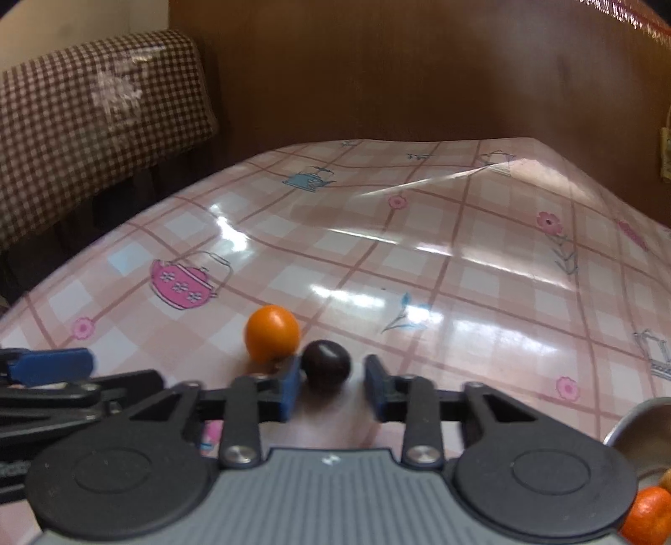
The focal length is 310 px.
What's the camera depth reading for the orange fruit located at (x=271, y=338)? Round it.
roughly 14 cm
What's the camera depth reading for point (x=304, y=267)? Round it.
roughly 22 cm
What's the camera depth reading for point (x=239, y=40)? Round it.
roughly 70 cm
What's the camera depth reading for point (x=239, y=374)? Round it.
roughly 15 cm
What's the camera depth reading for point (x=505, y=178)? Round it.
roughly 27 cm
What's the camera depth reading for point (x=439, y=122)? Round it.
roughly 67 cm
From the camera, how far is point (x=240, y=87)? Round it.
roughly 79 cm
